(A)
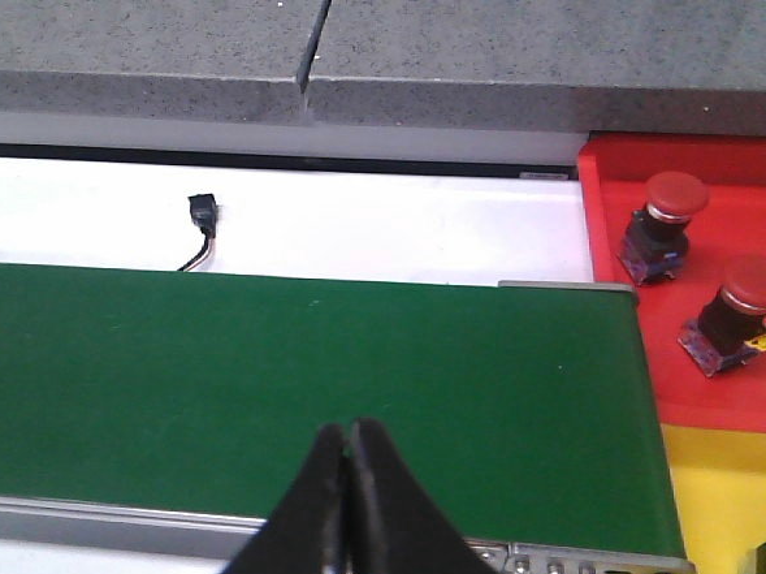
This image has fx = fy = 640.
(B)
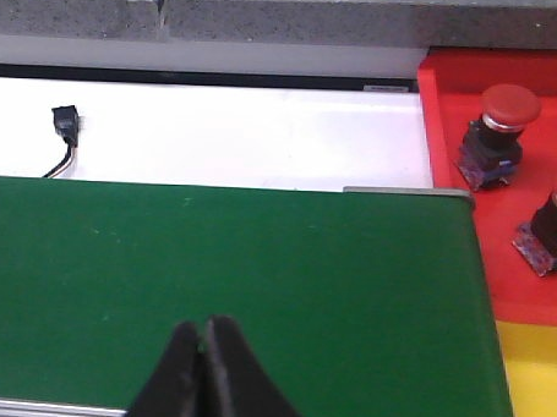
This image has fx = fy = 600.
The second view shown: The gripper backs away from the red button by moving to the left.
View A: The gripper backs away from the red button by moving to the left.
